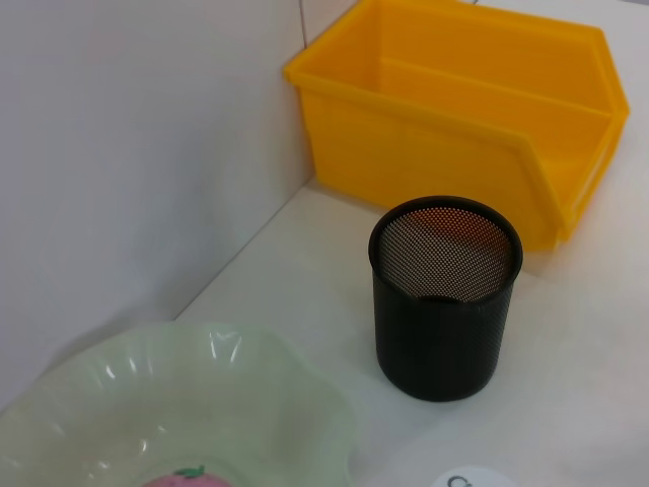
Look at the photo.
How far into the scene is pixel (611, 229), counting from the camera? Answer in a sentence. Answer: Relative to the camera, pixel (611, 229) sits at a depth of 47.4 cm.
If I'm looking through this camera, how far away is pixel (369, 103)? Answer in a sentence. Answer: Along the camera's viewing axis, pixel (369, 103) is 42.2 cm out.
How far apart, point to point, are pixel (585, 329) and pixel (229, 390)? Answer in a sentence. Answer: The estimated distance from pixel (229, 390) to pixel (585, 329) is 23.8 cm.
What depth would a depth sensor at the camera report for pixel (585, 329)? Answer in a sentence. Answer: The camera sees pixel (585, 329) at a depth of 41.6 cm.
How far away from the viewer does pixel (229, 390) sit? Answer in a sentence. Answer: The camera is separated from pixel (229, 390) by 38.4 cm.
So how far away from us is pixel (222, 45) in this picture? Answer in a sentence. Answer: The depth of pixel (222, 45) is 38.7 cm.
Compute the depth of pixel (202, 56) in camera coordinates. Answer in a sentence. Answer: From the viewpoint of this photo, pixel (202, 56) is 37.6 cm away.
